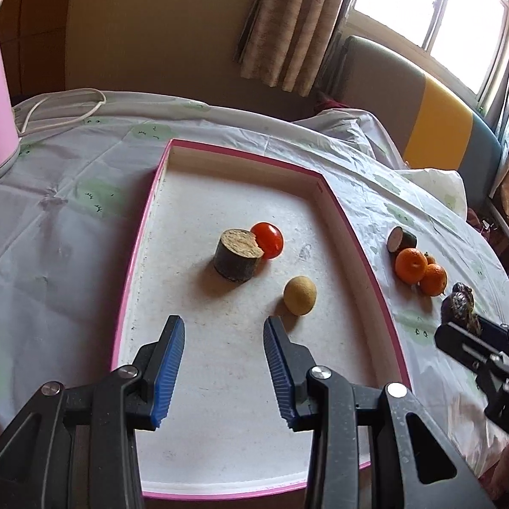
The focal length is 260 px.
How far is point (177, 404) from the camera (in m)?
0.129
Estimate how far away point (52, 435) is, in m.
0.046
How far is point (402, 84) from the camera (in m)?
0.735
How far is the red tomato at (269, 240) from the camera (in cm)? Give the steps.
Real size ≈ 3.0 cm
Opposite edges: (260, 222), (277, 255)
Apparent size = √((277 - 260)² + (255 - 222)²) = 37 px
Distance = focal length · real size / apparent size = 260 · 3.0 / 37 = 21.1 cm
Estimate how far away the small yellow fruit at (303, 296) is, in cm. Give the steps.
Real size ≈ 2.4 cm
Opposite edges: (283, 296), (316, 296)
Apparent size = 316 - 283 = 33 px
Distance = focal length · real size / apparent size = 260 · 2.4 / 33 = 18.9 cm
